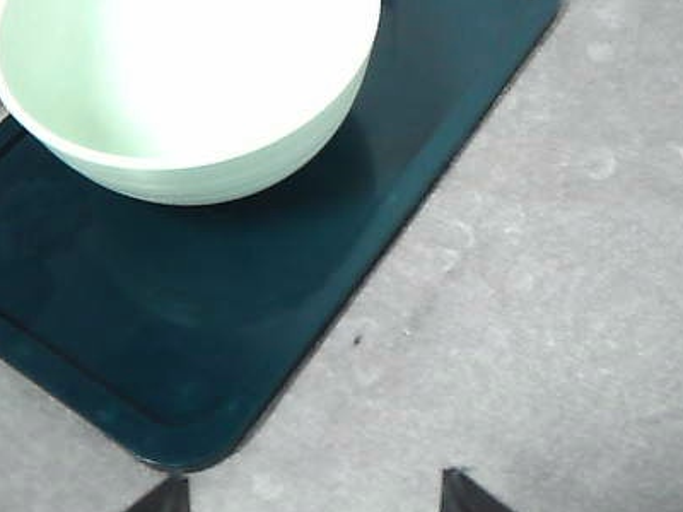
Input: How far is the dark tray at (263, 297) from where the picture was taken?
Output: 275 millimeters
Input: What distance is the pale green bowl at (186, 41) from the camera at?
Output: 321 millimeters
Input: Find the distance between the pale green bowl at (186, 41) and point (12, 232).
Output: 104 millimeters
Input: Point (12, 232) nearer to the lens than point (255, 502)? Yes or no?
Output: No
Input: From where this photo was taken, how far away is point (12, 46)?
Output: 271 millimeters
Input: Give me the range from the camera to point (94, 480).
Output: 248 millimeters
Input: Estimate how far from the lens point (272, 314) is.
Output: 271 millimeters
